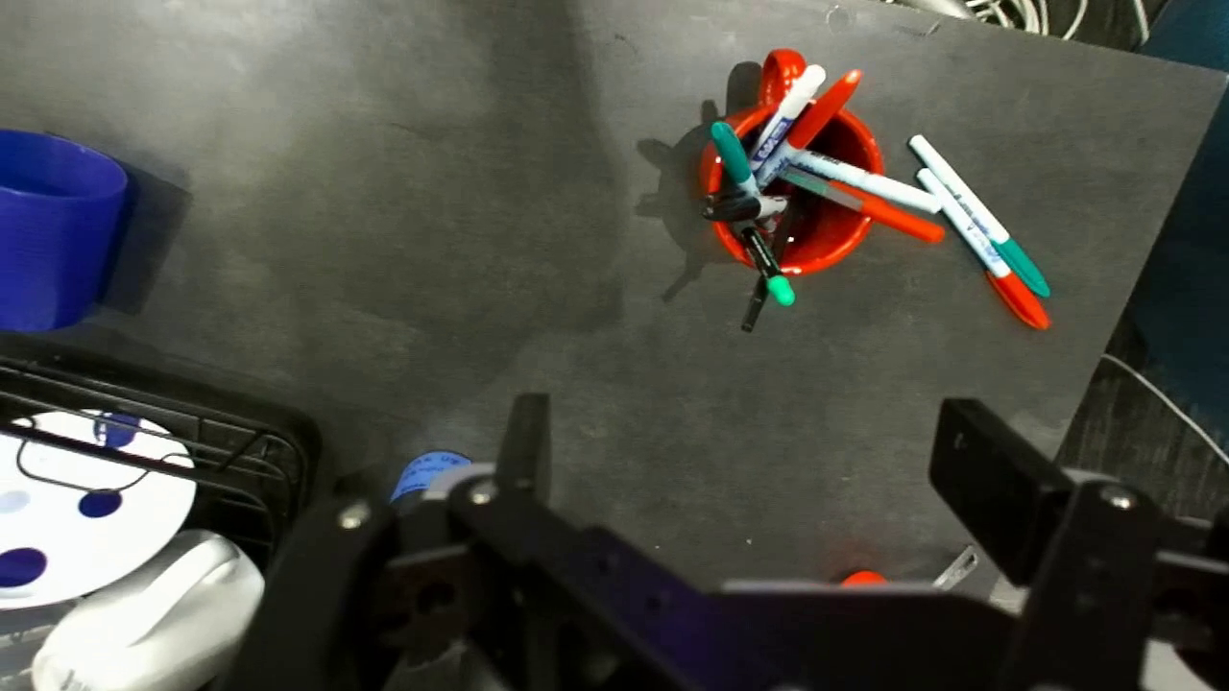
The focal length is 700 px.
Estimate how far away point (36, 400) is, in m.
0.42
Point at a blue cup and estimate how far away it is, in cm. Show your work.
Position in the image: (58, 240)
Opposite edges: (68, 140), (68, 325)
Apparent size = 325 - 140 = 185 px
Actual size ≈ 10.7 cm
Depth = focal length * actual size / apparent size = 700 * 10.7 / 185 = 40.5 cm
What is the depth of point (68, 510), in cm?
41.9
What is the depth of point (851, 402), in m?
0.50
